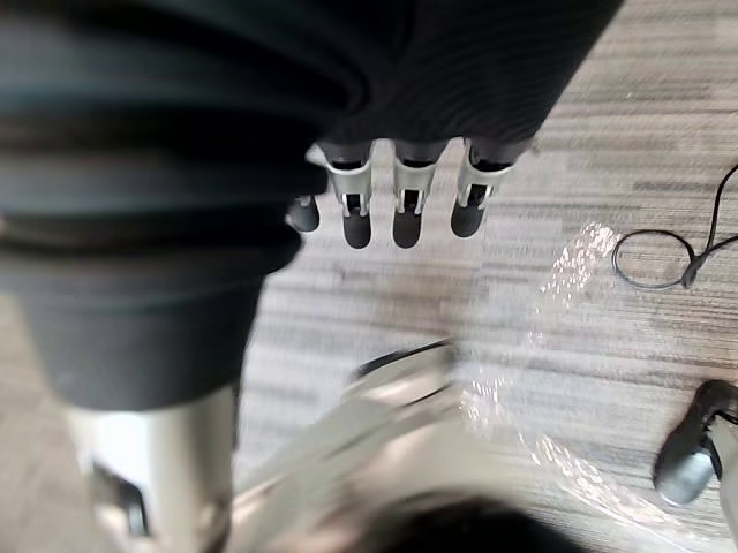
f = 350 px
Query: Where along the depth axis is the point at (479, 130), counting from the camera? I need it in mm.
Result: around 83 millimeters
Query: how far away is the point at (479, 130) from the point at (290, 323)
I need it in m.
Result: around 0.624 meters
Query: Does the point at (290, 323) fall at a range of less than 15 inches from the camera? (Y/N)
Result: N
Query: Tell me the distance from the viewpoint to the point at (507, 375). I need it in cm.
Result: around 56.7 centimeters
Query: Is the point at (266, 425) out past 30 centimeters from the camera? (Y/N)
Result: Y
